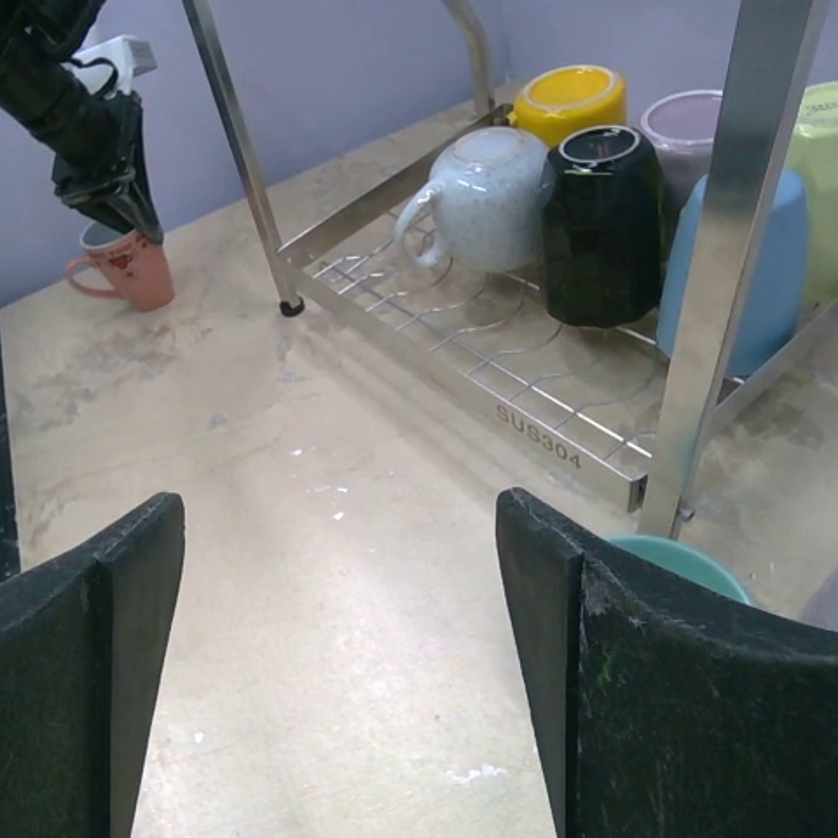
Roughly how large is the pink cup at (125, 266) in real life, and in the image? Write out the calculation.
Actual size ≈ 8.5 cm
Endpoints: (84, 255), (172, 280)
Size in the image = √((172 − 84)² + (280 − 255)²) = 91 px
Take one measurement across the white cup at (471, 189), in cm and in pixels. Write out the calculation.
Actual size ≈ 9.9 cm
Endpoints: (466, 267), (475, 131)
Size in the image = √((475 − 466)² + (267 − 131)²) = 136 px
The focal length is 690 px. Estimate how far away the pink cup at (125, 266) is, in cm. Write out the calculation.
Depth = focal length × actual size ÷ size in the image = 690 × 8.5 ÷ 91 = 64.5 cm
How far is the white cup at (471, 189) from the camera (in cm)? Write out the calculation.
Depth = focal length × actual size ÷ size in the image = 690 × 9.9 ÷ 136 = 50.2 cm
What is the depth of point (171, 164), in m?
0.78
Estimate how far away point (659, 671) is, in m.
0.07
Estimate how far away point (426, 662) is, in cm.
39.4
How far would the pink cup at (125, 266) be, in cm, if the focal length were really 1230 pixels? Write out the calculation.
Depth = focal length × actual size ÷ size in the image = 1230 × 8.5 ÷ 91 = 114.9 cm
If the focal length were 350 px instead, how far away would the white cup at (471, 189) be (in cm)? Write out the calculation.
Depth = focal length × actual size ÷ size in the image = 350 × 9.9 ÷ 136 = 25.5 cm
